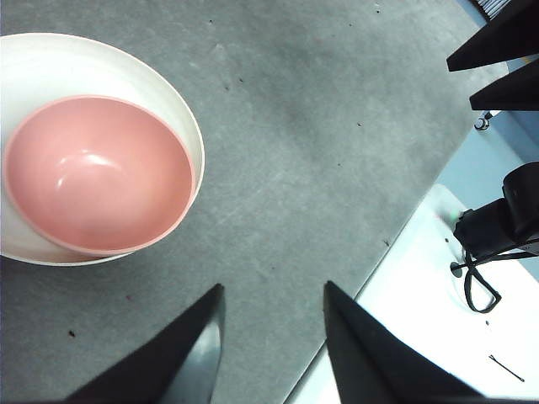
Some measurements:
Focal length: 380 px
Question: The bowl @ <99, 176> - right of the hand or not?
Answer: no

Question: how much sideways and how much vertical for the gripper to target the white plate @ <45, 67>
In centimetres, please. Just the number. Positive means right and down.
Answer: (-17.2, -6.5)

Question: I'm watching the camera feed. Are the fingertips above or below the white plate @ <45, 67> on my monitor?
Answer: below

